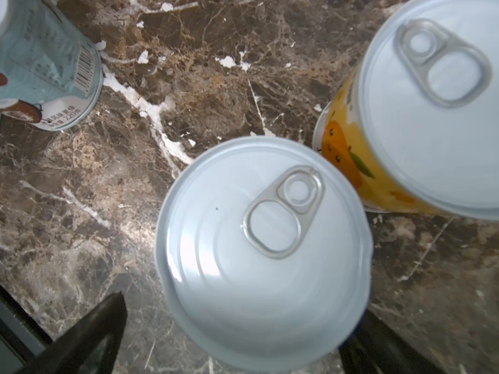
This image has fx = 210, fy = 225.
1. left or right to line up w/ the upright can at (264, 253)?
Right.
2. Aligning with the yellow can at (448, 108). Lateral correction? Vertical correction in centimetres? No need to be exact.
7 centimeters right; 8 centimeters up.
3. How far ahead of the fingertips, along the gripper's axis, is the yellow can at (448, 108) in centimetres? No need to be exact.
1 centimeter.
4. which way in the cam pic up or down so the jaws face the upright can at (264, 253)
Up.
